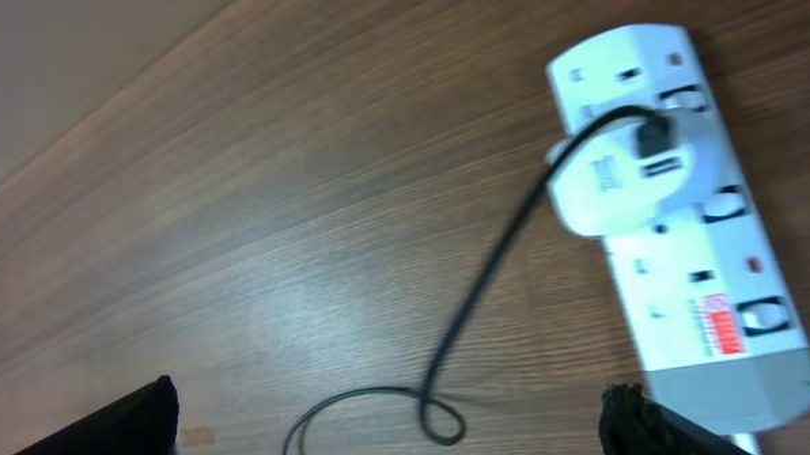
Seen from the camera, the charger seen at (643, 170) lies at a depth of 7.7 inches.
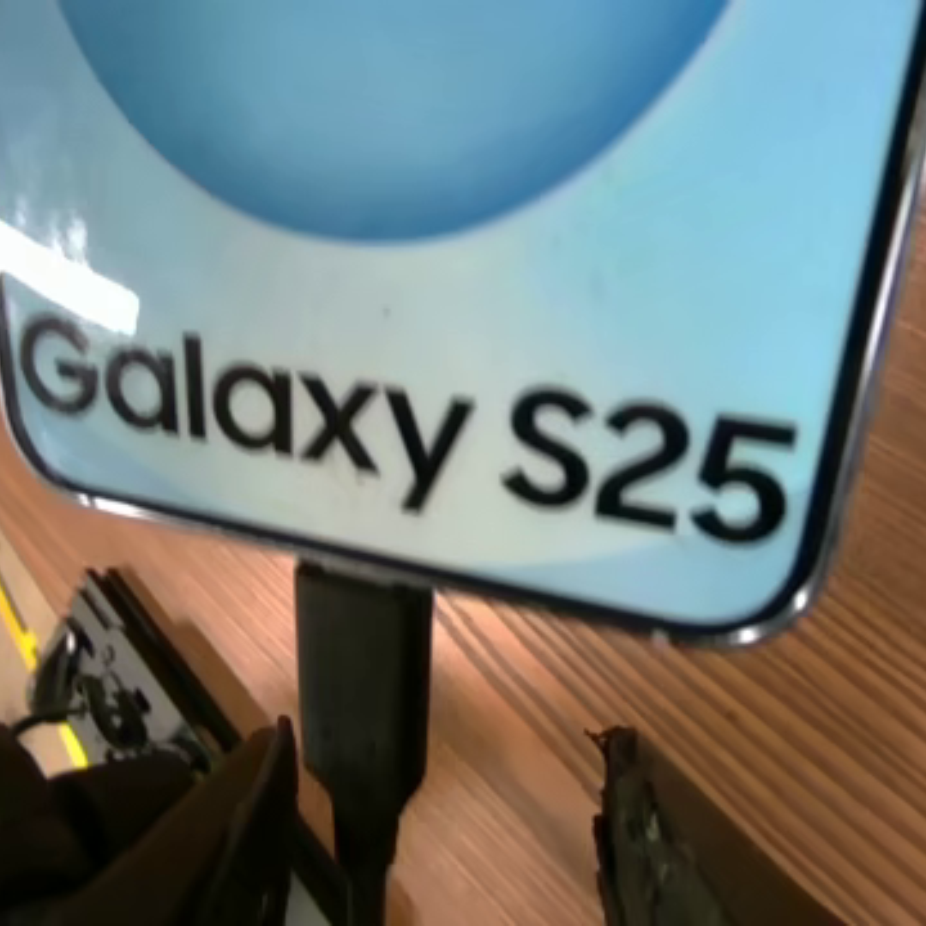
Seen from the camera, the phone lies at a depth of 2.2 inches.
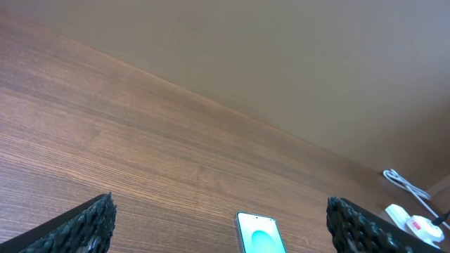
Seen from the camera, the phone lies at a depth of 12.6 inches.
